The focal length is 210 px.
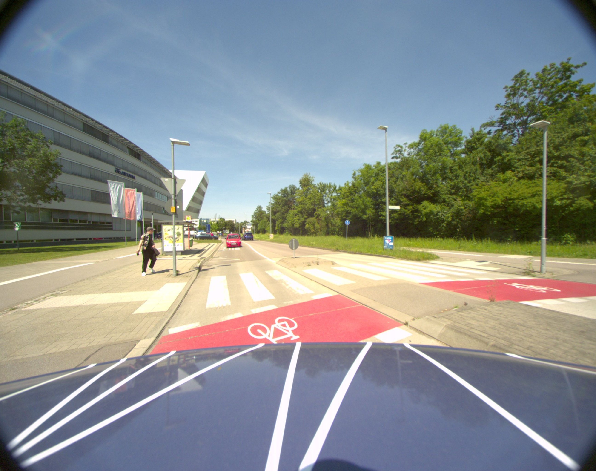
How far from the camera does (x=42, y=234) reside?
83.2 feet

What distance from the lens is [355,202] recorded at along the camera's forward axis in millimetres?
28415

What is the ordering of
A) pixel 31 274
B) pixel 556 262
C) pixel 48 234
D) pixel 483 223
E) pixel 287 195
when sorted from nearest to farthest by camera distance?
pixel 31 274 < pixel 556 262 < pixel 483 223 < pixel 48 234 < pixel 287 195

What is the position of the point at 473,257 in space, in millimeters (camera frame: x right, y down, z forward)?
(9983, 1147, 11993)

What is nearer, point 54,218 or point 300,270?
point 300,270

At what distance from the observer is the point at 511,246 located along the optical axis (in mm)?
13442

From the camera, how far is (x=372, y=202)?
92.3 ft

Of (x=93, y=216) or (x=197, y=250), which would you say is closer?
(x=197, y=250)

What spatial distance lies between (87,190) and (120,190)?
1232 cm

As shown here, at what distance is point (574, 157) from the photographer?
1443 centimetres

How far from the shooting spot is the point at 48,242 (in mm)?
26132

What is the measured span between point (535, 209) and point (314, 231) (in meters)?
39.0

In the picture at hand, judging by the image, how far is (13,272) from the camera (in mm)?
8602

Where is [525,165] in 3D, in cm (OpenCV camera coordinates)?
(1877, -601, 1732)

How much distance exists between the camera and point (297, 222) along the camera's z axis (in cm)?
5498

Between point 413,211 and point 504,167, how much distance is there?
298 inches

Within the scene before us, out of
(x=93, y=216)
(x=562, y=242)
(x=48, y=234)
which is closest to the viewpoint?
(x=562, y=242)

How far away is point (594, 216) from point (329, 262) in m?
16.8

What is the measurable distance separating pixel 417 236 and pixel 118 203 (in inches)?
1333

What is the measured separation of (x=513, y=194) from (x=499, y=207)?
200 centimetres

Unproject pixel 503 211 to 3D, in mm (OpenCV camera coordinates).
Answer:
(15483, -1997, 15847)

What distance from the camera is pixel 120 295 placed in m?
5.79

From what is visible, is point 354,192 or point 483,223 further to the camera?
point 354,192
